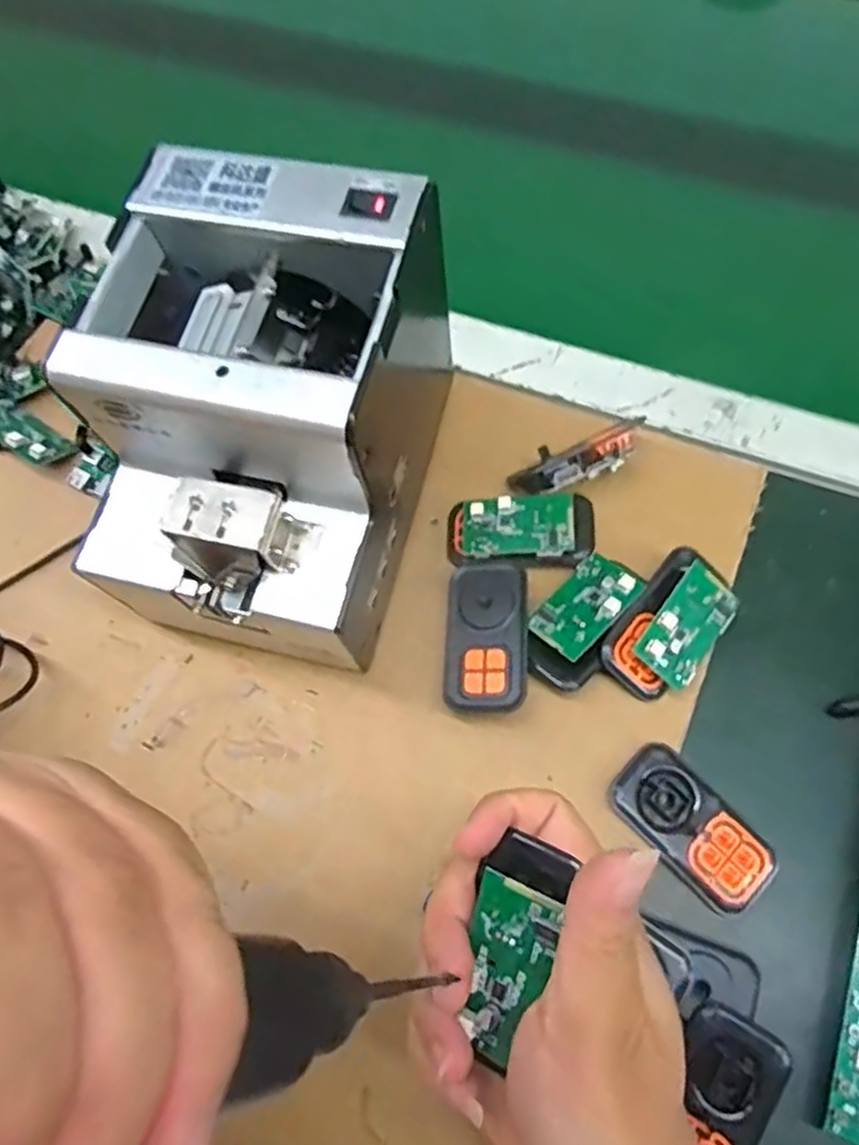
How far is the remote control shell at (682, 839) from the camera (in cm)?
32.5
